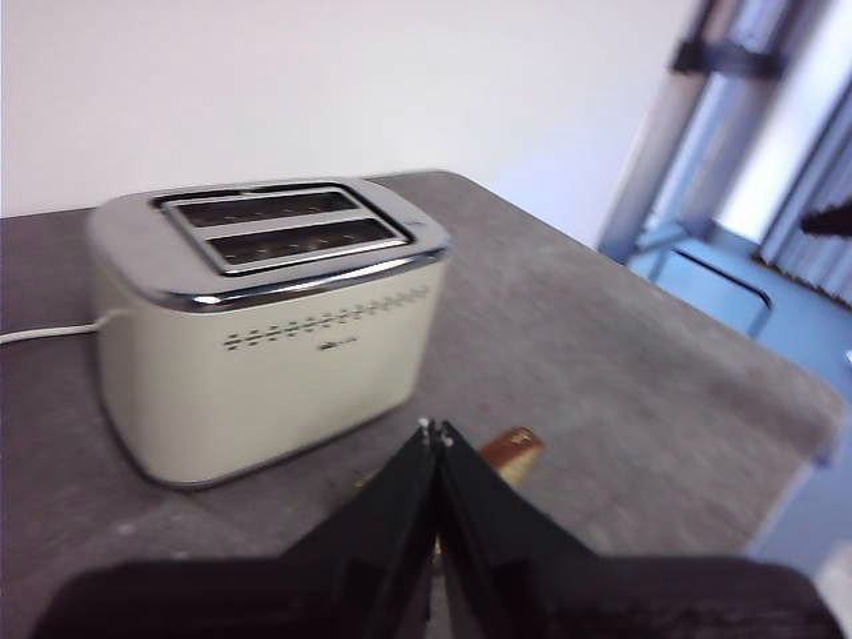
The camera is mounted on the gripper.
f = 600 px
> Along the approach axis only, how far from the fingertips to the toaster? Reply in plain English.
Counting only the direction the gripper points, the toaster is ahead of the jaw tips by 24.3 centimeters.
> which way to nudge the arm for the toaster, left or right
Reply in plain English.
To bring the tool in line with the toaster, nudge it left.
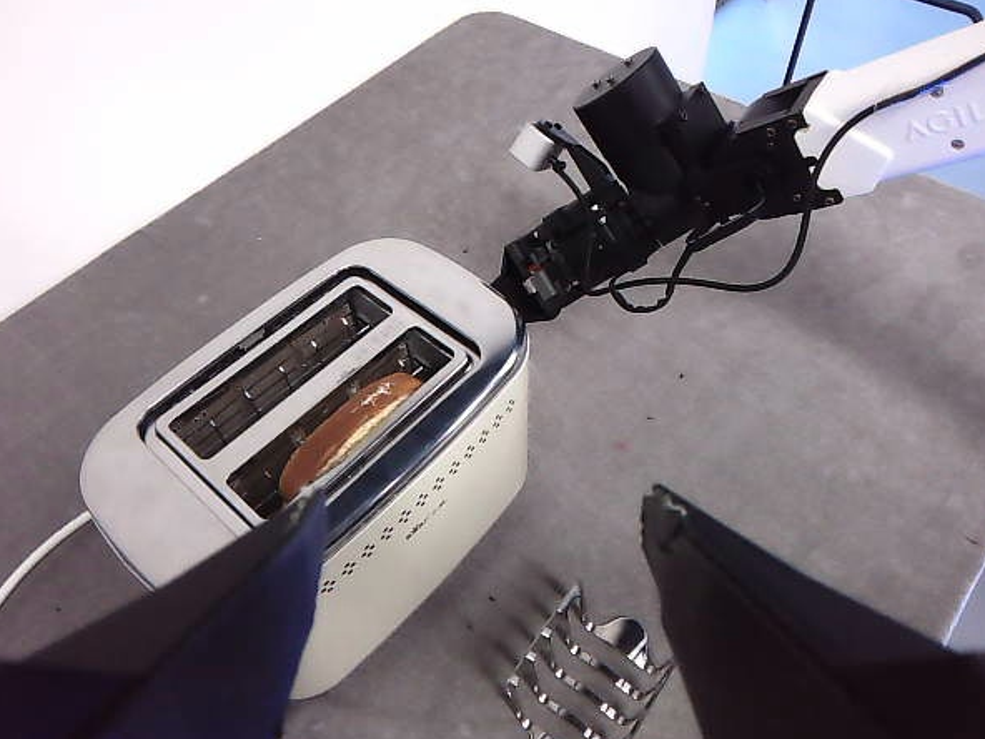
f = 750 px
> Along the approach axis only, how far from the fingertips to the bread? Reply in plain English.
Counting only the direction the gripper points, the bread is ahead of the jaw tips by 25.4 centimeters.
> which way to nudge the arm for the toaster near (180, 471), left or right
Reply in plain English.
To bring the tool in line with the toaster, nudge it left.
